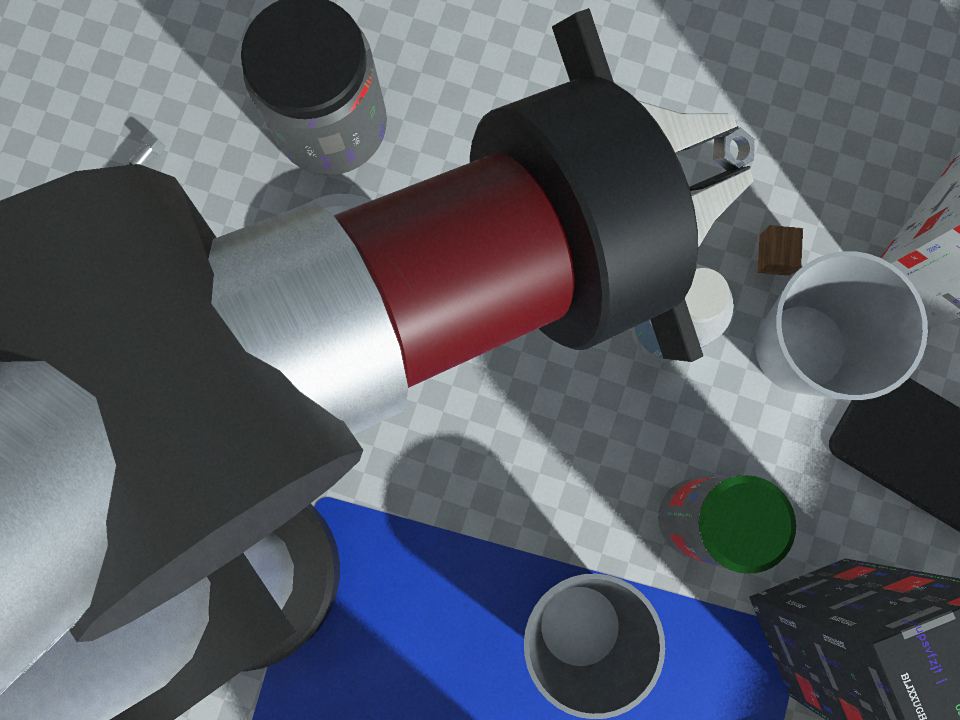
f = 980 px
The direct distance between the cup near (844, 329) and the block near (780, 250) works out to 7.1 cm.
The can near (729, 522) lies at roughly 53.3 cm from the camera.
The z-distance from the camera to the nut near (743, 150) is 35.4 cm.
Between the nut near (743, 150) and the can near (729, 522), the distance is 24.6 cm.
In this image, the depth of point (679, 550) is roughly 63.2 cm.
From where the picture was taken, the block near (780, 250) is about 66.3 cm away.
